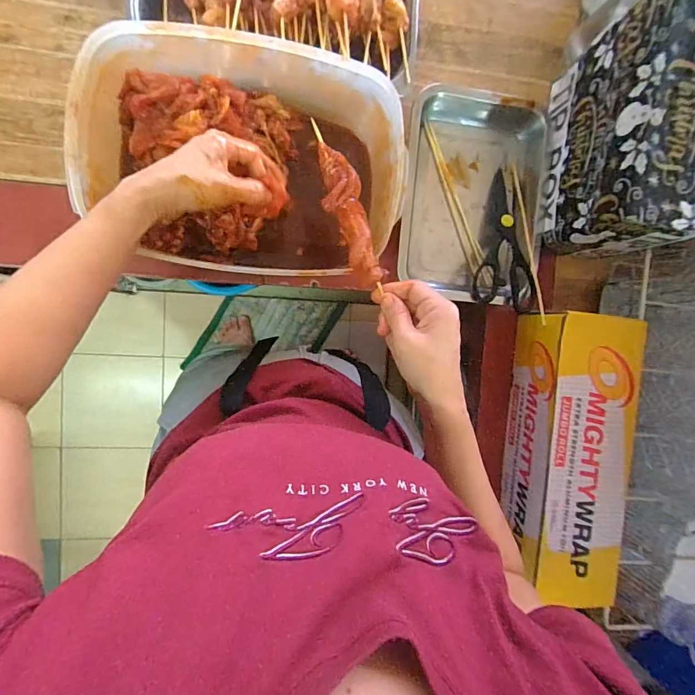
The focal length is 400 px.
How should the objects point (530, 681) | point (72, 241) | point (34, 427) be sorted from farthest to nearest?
point (34, 427) → point (72, 241) → point (530, 681)

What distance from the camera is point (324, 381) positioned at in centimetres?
44.1

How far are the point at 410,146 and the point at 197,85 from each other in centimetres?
24.6

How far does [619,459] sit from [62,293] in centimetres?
62.2

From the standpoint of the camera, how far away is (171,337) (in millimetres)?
1275

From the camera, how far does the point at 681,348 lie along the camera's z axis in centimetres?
46.9

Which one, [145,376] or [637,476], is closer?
[637,476]

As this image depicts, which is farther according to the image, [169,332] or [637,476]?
[169,332]

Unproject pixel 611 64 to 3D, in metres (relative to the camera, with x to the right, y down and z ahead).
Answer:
(0.287, -0.307, 0.439)

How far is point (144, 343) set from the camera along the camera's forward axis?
1272 mm

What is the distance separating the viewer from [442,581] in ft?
0.78

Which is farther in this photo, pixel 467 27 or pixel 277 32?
pixel 467 27

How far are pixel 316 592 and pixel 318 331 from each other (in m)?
1.14

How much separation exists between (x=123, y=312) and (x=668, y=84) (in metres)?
1.32

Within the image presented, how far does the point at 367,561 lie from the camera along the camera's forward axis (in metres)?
0.22

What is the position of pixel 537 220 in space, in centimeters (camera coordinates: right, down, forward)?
(24.9, -16.6, 53.0)

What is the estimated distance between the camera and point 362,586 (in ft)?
0.69

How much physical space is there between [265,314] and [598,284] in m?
0.95

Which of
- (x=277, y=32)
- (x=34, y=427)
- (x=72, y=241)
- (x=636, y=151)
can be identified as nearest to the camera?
(x=72, y=241)

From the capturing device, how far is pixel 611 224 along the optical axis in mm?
417

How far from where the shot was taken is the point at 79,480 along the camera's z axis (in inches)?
49.21

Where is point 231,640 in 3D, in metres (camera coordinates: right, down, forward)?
(-0.050, 0.127, 0.174)

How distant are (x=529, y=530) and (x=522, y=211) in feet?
1.36
